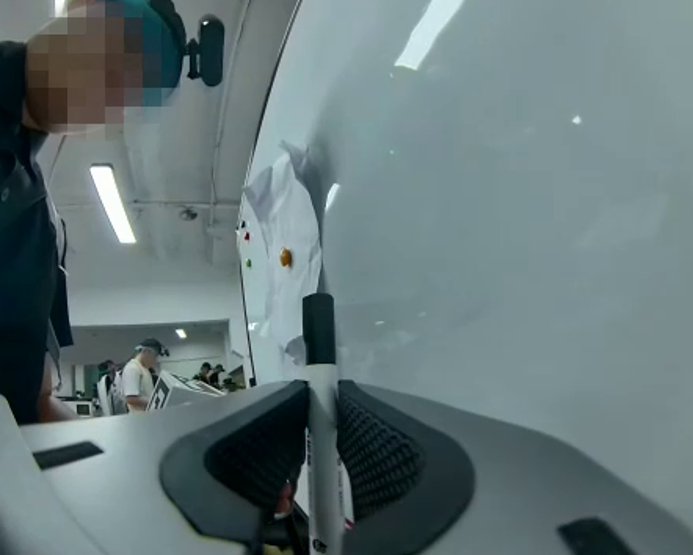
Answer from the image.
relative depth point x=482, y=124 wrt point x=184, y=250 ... -294.3cm.
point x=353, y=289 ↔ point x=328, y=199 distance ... 9.6cm.
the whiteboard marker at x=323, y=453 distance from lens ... 10.1cm.
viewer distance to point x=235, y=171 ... 205.5cm.
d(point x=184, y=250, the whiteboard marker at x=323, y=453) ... 381.4cm.
